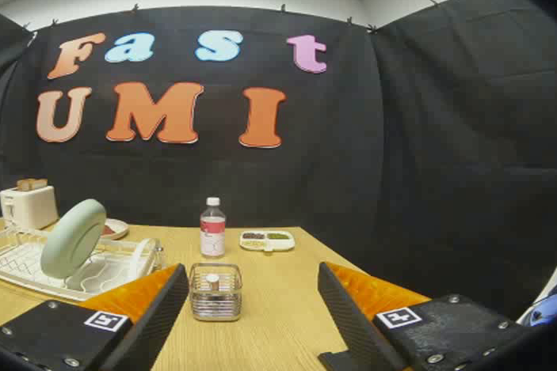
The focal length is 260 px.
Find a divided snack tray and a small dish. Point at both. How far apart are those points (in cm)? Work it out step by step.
Divided snack tray: pixel (268, 240), depth ≈ 70.7 cm
Small dish: pixel (116, 228), depth ≈ 72.6 cm
Gap across the image ≈ 46.6 cm
Depth gap = 72.6 − 70.7 = 1.9 cm
Distance = √(gap across the image² + depth gap²) = √(46.6² + 1.9²) = 46.6 cm
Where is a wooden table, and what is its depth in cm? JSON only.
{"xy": [269, 335], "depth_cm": 29.8}
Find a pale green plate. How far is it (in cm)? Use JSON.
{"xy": [72, 240], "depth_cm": 29.2}
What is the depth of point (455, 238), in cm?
62.4
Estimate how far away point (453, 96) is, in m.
0.638
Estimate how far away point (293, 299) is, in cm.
39.9
